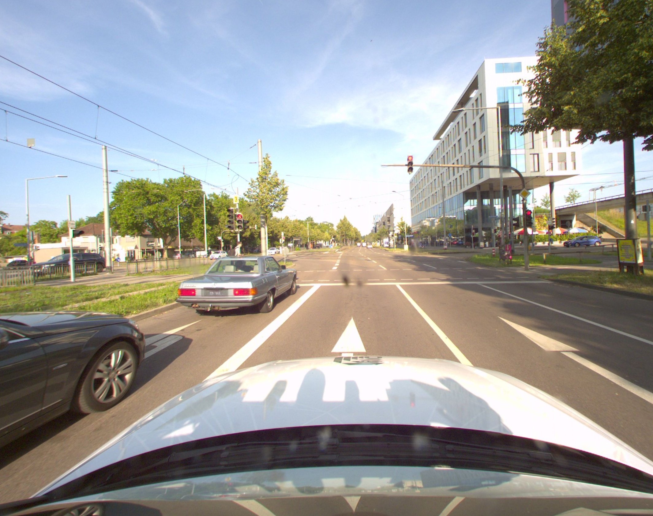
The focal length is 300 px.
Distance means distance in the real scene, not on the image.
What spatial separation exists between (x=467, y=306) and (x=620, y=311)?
3081 millimetres

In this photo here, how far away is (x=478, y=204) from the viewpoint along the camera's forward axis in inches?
1888

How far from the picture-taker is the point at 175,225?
61.7 m

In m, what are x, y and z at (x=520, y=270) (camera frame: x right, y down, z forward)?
(9.80, 0.63, 14.13)

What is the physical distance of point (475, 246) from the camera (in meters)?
49.6

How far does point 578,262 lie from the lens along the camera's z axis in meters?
15.7

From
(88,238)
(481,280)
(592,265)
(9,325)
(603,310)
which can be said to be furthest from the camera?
(88,238)

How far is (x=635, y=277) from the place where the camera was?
8.93 metres

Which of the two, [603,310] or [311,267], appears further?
[311,267]

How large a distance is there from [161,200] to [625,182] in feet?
204

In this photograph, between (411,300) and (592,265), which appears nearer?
(411,300)

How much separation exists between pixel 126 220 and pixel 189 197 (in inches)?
413

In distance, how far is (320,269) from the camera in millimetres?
18256

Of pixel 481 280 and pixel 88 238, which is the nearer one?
pixel 481 280

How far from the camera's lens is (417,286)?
10412 millimetres

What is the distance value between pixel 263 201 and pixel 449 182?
181 ft

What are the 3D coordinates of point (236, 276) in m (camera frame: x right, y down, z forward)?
(-1.93, 0.40, 6.69)

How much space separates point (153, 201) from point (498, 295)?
57.5 m

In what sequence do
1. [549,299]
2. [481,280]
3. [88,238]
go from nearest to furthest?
1. [549,299]
2. [481,280]
3. [88,238]

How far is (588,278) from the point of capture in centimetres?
975

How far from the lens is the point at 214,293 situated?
6378mm

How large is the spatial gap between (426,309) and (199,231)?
59.6 metres

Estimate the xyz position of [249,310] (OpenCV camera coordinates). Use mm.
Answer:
(-1616, 1090, 6601)
